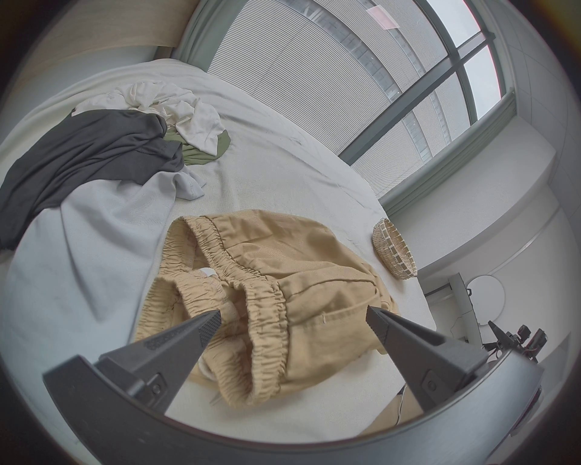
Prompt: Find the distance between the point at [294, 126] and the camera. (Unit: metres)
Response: 0.89 m.

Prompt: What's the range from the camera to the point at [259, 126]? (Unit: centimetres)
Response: 50 cm.

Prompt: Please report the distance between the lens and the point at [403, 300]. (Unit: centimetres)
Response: 48 cm.

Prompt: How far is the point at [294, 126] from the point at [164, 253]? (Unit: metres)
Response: 1.04 m.

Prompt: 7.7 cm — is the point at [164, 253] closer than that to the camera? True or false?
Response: False.

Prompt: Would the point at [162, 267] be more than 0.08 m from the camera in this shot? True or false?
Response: True.

